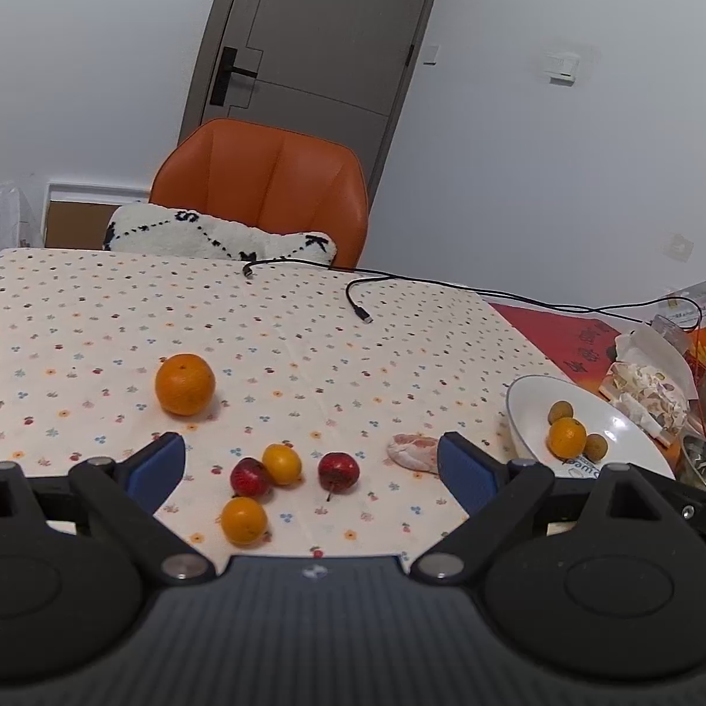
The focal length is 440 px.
Q: Ignore everything else; how wide is the large orange located at 185,383 (centimeters)? Answer in a sentence.
A: Measured across, the large orange located at 185,383 comes to 4.1 centimetres.
Q: depth from camera for the small orange located at 567,434
In centimeters, please. Answer in a sentence.
A: Looking through the camera, the small orange located at 567,434 is about 34.0 centimetres away.
Q: What depth would a depth sensor at the camera report for the white bowl (centimeters)? Answer in a sentence.
A: From where the picture was taken, the white bowl is about 39.4 centimetres away.
Q: What's the camera depth reading for the large orange located at 185,383 (centimeters)? Answer in a sentence.
A: The camera depth at the large orange located at 185,383 is 27.7 centimetres.
